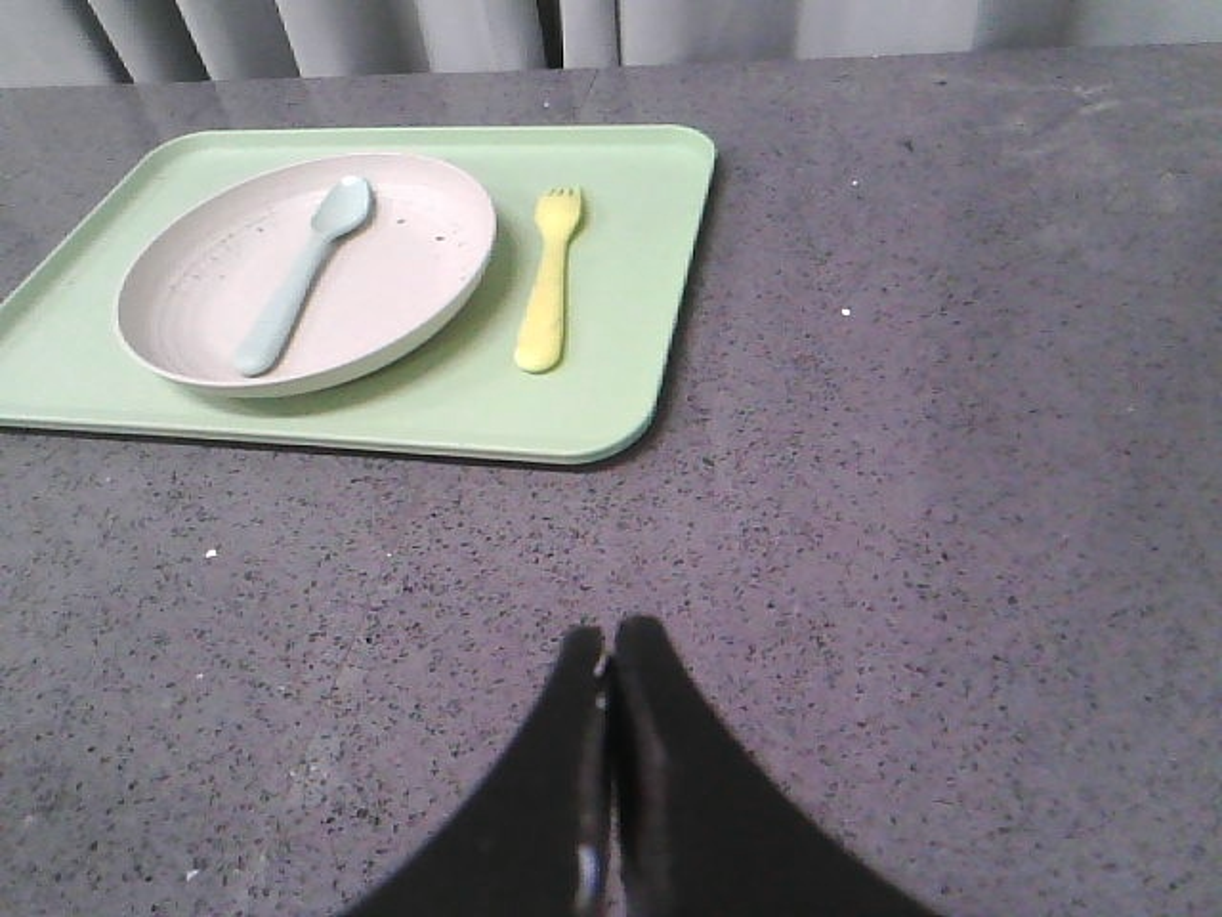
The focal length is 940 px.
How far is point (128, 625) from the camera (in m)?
0.373
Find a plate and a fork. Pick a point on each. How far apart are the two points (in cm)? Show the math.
Plate: at (401, 276), depth: about 50.4 cm
Fork: at (558, 211), depth: about 52.1 cm
Gap in the image plane: about 9.2 cm
Depth gap = 52.1 - 50.4 = 1.7 cm
Distance = sqrt(gap in the image plane^2 + depth gap^2) = sqrt(9.2^2 + 1.7^2) = 9.4 cm
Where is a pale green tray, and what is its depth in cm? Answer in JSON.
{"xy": [455, 396], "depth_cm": 43.8}
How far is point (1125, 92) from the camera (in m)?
0.550
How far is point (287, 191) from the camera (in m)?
0.558
